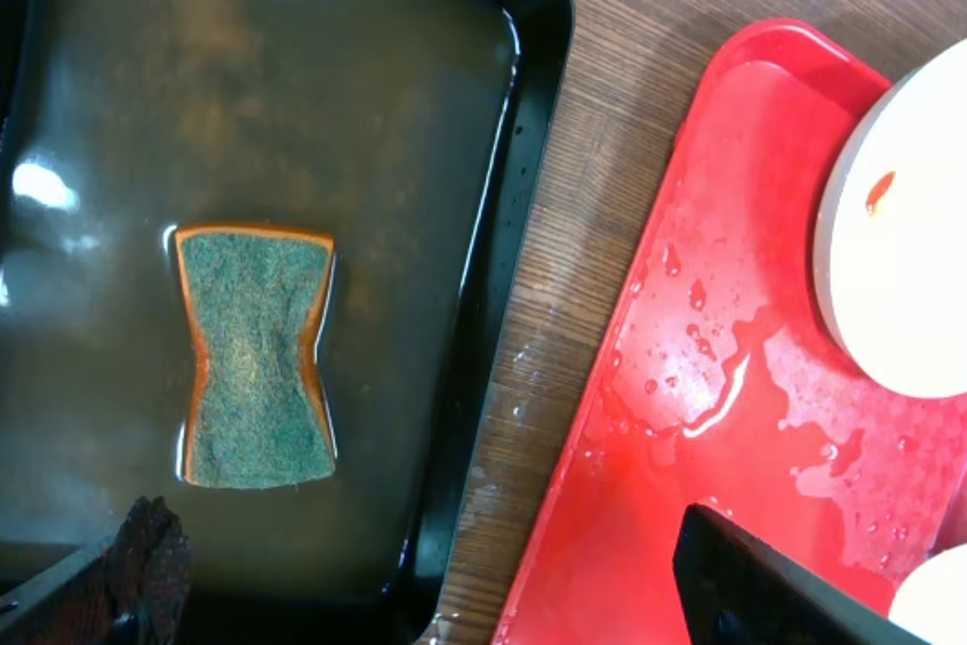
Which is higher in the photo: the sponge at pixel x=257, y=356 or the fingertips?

the sponge at pixel x=257, y=356

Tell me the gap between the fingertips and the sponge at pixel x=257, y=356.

0.125 m

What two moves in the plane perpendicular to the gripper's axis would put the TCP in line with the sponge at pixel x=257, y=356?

left 0.059 m and down 0.025 m

